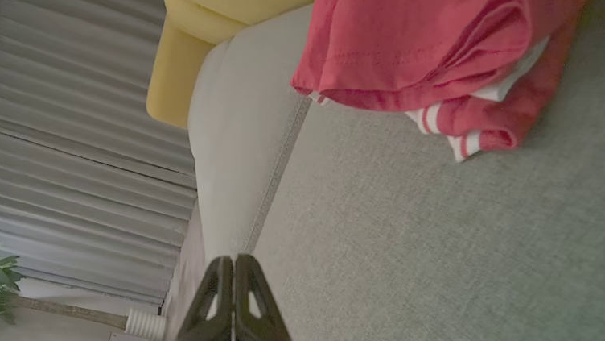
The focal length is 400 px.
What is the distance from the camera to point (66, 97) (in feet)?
10.61

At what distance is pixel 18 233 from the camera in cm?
335.8

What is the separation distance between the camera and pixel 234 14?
1383mm

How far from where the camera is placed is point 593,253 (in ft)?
0.43

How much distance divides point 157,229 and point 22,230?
1.29 meters

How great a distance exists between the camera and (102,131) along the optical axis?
3379 mm

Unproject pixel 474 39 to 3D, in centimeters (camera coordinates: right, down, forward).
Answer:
(5.9, -4.4, 15.9)

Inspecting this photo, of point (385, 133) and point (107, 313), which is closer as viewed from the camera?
point (385, 133)

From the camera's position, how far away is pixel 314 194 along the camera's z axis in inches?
12.28

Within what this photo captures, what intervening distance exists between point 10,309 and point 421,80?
154.24 inches

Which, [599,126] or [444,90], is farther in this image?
[444,90]

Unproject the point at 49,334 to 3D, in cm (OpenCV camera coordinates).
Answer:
(-214.3, 136.9, 291.0)

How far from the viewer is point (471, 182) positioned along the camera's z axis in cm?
18.2

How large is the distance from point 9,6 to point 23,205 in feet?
5.51

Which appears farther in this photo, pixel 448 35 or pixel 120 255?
pixel 120 255

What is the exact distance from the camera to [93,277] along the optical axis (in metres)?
3.66

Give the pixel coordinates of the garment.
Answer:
(438, 18)

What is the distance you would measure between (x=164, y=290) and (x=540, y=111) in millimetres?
4210
